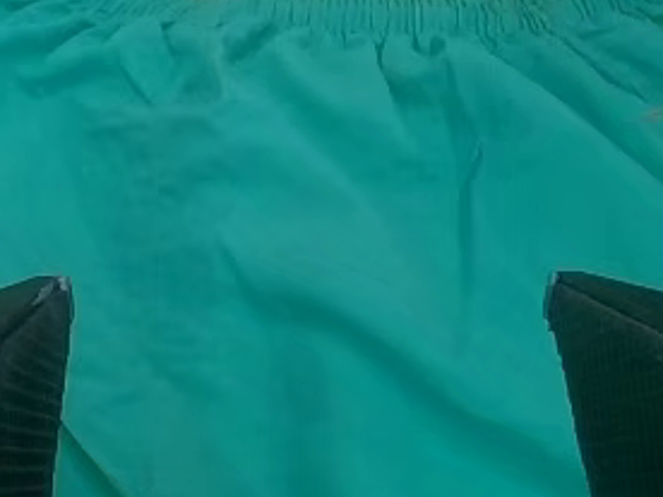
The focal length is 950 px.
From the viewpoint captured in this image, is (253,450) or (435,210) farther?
(435,210)

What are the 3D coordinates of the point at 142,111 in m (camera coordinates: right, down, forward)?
(-0.060, -0.044, 0.298)

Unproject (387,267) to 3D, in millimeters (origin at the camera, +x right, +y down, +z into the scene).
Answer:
(15, 5, 257)

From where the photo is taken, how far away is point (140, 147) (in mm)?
291

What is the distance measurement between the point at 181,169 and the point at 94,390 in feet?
0.26

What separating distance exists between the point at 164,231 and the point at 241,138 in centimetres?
3.8

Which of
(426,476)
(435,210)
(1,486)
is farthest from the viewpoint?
(435,210)

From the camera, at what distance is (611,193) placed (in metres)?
0.27

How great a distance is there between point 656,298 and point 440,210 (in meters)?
0.19

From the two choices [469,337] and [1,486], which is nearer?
[1,486]

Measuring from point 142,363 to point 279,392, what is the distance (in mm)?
36

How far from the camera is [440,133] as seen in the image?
0.970ft

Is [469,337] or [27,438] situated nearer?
[27,438]

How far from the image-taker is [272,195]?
10.69 inches

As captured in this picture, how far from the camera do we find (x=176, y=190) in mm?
281

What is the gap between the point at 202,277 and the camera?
26.2cm

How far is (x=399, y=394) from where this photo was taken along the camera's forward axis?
0.779 feet

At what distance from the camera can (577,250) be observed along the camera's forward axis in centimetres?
26.6

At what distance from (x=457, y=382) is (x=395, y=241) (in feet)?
0.16

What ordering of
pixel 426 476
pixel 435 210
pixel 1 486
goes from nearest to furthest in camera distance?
1. pixel 1 486
2. pixel 426 476
3. pixel 435 210

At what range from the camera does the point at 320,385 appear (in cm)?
23.9

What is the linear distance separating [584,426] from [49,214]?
20.7cm

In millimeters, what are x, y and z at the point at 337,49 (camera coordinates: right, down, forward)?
(2, -66, 312)
